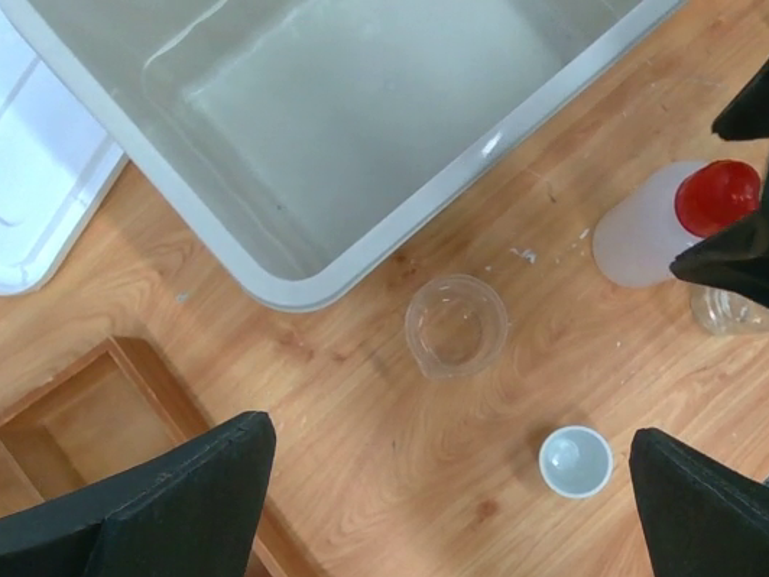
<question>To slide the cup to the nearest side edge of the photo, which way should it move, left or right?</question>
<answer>Right</answer>
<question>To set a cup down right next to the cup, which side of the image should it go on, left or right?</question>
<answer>Right</answer>
